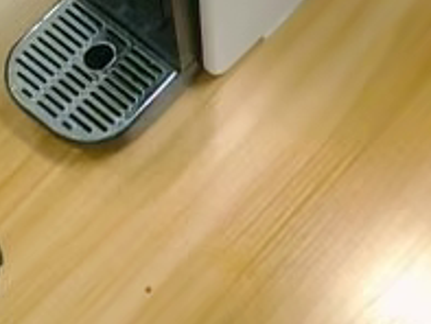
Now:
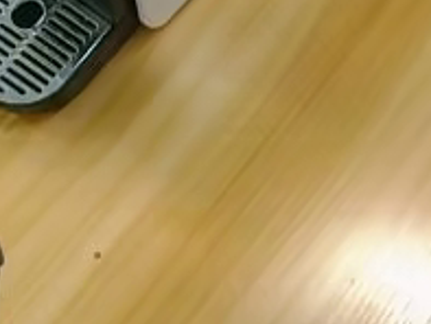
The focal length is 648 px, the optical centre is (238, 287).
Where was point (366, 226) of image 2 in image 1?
[413, 277]
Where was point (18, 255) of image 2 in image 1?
[71, 285]
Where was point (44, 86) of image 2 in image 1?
[110, 125]
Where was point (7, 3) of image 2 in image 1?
[81, 45]
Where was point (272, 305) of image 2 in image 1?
out of view
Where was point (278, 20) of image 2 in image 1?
[336, 72]
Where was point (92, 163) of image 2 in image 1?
[150, 200]
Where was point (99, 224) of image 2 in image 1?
[152, 259]
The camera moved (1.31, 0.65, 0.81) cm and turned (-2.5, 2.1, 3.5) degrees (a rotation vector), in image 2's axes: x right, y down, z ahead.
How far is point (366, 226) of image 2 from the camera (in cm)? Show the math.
In image 1: (413, 277)
Lens distortion: small
With the camera's turn undone = (413, 277) rotated by (2.5, -2.1, -3.5) degrees = (386, 239)
Parallax in x = 386 - 366 = 20 px
Pixels from centre = 386 - 238 = 148 px
Depth = (focal length * move right - pixels from centre * move ahead) / parallax = (648 * 1.31 - 148 * 0.81) / 20 = (848.88 - 119.88) / 20 = 729 / 20 = 36.5 cm
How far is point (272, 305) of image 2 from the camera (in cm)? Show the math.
In image 1: out of view, so can't triangulate
Depth by eye: about 36.1 cm
